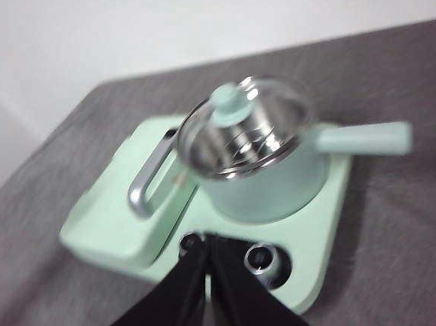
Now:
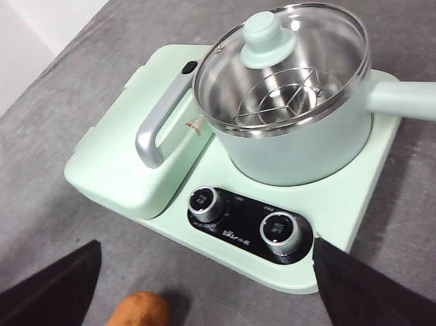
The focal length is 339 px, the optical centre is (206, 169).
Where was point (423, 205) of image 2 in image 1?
[382, 229]
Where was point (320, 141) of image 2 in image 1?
[285, 178]
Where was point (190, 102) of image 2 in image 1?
[173, 161]
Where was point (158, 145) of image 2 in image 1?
[147, 200]
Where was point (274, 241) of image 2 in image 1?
[259, 268]
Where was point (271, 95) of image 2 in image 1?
[242, 150]
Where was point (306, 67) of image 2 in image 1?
[268, 125]
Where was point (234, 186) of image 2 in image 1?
[218, 229]
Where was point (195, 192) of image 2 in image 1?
[184, 237]
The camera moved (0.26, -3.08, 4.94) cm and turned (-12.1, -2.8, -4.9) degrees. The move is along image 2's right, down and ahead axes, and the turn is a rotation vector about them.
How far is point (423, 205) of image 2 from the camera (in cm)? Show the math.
In image 1: (382, 229)
Lens distortion: small
Without the rotation = (382, 229) rotated by (12.1, 2.8, 4.9) degrees = (397, 173)
Disparity in y = 173 - 205 = -32 px
Pixels from centre = 173 - 169 = 4 px
Depth = (focal length * move down - pixels from centre * move ahead) / disparity = (339 * (-3.08) - 4 * 4.94) / (-32) = (-1044.12 - 19.76) / (-32) = -1063.88 / (-32) = 33.2 cm
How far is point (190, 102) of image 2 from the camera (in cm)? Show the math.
In image 1: (173, 161)
Lens distortion: small
Without the rotation = (173, 161) rotated by (12.1, 2.8, 4.9) degrees = (193, 86)
Disparity in y = 86 - 102 = -16 px
Pixels from centre = 86 - 169 = -83 px
Depth = (focal length * move down - pixels from centre * move ahead) / disparity = (339 * (-3.08) - (-83) * 4.94) / (-16) = (-1044.12 - (-410.02)) / (-16) = -634.1 / (-16) = 39.6 cm
